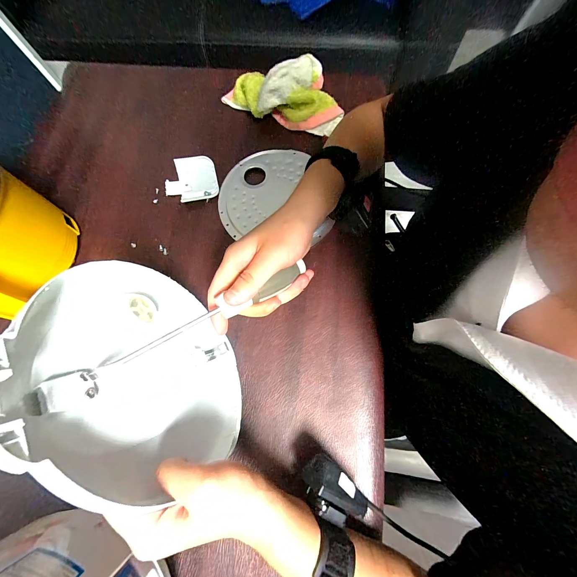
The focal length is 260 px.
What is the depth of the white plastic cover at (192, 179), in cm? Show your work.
Endpoints: (165, 182), (218, 182)
True span ≈ 8.2 cm
Span in pixels = 218 - 165 = 53 px
Distance from the camera = focal length · true span / span in pixels = 260 · 8.2 / 53 = 40.2 cm
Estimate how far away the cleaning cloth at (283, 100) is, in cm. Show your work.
Endpoints: (236, 78), (342, 119)
True span ≈ 18.0 cm
Span in pixels = √((342 - 236)² + (119 - 78)²) = 114 px
Distance from the camera = focal length · true span / span in pixels = 260 · 18.0 / 114 = 41.1 cm
